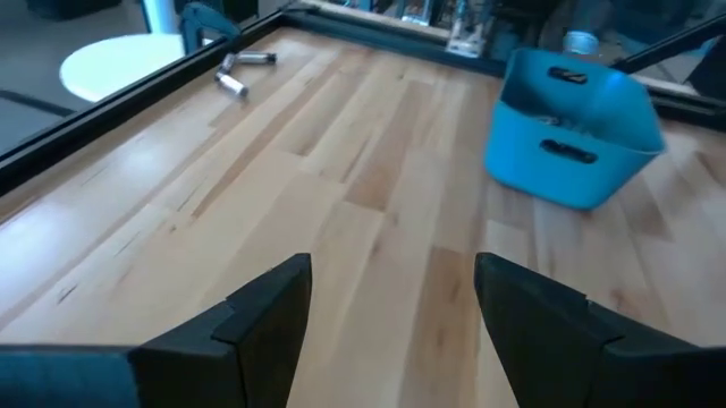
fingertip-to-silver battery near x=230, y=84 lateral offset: 7 in to the left
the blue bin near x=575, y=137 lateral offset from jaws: 6 in to the right
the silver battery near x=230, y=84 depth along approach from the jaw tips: 14 in
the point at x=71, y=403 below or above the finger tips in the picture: below
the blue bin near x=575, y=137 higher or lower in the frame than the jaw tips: higher
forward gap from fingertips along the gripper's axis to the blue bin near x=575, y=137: 8 in
